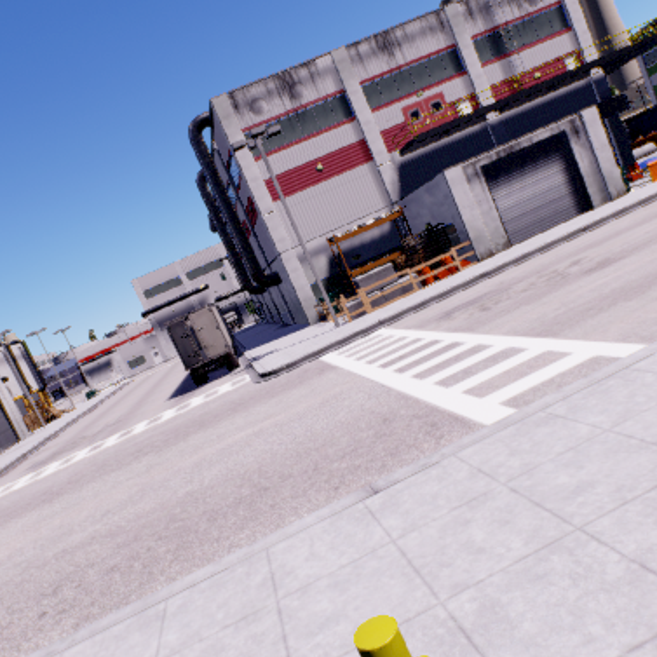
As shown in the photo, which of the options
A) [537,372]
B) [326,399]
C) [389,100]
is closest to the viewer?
[537,372]

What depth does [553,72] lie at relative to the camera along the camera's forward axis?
3822cm

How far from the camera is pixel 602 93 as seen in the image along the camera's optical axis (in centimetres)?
3870

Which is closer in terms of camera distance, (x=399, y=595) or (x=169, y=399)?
(x=399, y=595)

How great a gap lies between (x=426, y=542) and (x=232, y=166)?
37468 millimetres

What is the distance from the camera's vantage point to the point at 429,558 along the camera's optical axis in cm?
508

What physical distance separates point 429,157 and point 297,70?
9.91m

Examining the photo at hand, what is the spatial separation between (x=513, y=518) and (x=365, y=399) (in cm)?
765

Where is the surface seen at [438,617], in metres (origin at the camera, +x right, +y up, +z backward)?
(0.84, -2.24, -4.26)

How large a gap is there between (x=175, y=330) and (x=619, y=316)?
76.8ft

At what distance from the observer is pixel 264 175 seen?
114ft

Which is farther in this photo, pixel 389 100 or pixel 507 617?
pixel 389 100

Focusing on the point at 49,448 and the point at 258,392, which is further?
the point at 49,448

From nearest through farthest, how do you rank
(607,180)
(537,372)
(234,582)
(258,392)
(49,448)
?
(234,582) → (537,372) → (258,392) → (607,180) → (49,448)

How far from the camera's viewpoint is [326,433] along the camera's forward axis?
11452 millimetres

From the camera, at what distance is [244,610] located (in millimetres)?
5487

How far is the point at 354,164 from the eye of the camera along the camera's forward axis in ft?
117

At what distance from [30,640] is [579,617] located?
743cm

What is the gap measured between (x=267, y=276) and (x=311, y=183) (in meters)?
7.80

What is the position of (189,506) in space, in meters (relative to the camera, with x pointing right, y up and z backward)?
(-2.70, -3.43, -10.51)

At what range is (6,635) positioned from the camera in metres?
8.07

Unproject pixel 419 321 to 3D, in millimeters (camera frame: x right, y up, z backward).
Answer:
(3250, 226, -20467)

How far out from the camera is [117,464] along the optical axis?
715 inches
